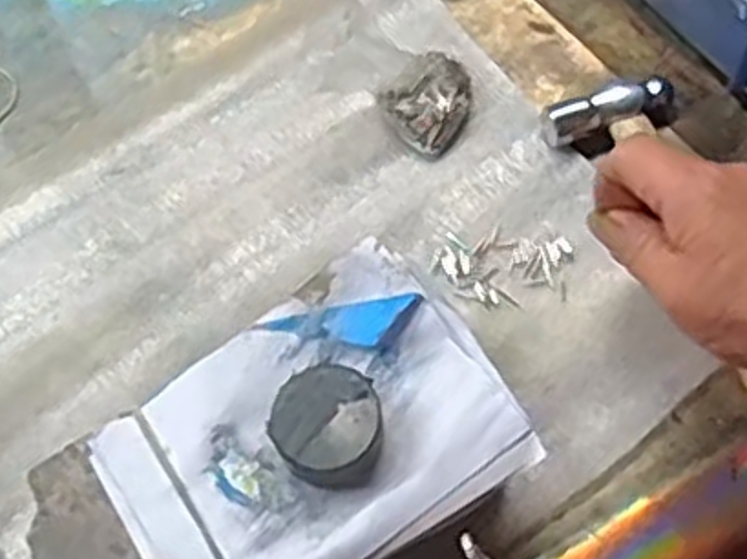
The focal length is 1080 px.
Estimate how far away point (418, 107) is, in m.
0.495
